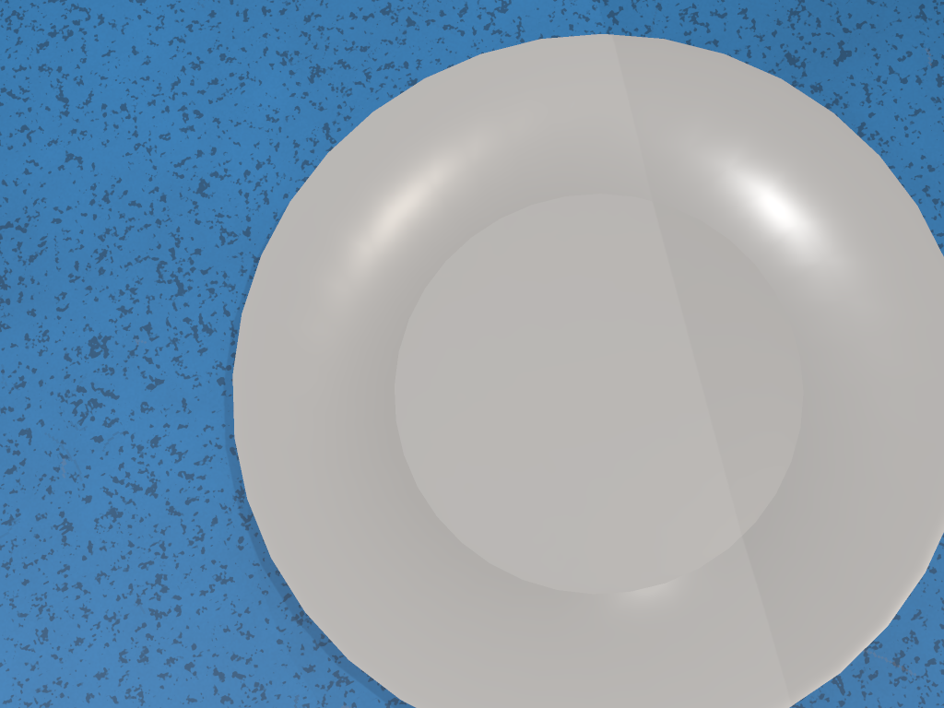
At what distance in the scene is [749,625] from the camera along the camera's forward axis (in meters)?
0.433

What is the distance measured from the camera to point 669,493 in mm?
448

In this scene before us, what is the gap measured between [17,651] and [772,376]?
19.5cm

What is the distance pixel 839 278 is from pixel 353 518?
13.0 centimetres

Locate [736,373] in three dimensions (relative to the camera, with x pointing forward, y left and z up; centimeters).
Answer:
(45.3, -6.4, -0.5)

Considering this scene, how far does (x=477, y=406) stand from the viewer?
456 millimetres

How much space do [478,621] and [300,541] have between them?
0.046m

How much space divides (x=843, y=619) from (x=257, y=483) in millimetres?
140

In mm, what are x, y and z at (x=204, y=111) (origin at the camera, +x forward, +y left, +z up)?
(483, 69, 63)

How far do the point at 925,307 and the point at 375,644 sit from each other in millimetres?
152

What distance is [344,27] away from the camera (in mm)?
485

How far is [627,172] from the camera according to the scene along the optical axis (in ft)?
1.521

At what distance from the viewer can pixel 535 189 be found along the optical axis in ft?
1.527

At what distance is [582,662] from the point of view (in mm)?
434

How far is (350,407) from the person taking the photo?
0.454m

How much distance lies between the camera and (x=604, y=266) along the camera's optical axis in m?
0.461

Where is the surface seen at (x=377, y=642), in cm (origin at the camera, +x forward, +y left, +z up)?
(43.6, 2.2, -6.7)

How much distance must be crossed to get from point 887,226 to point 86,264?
0.656 ft
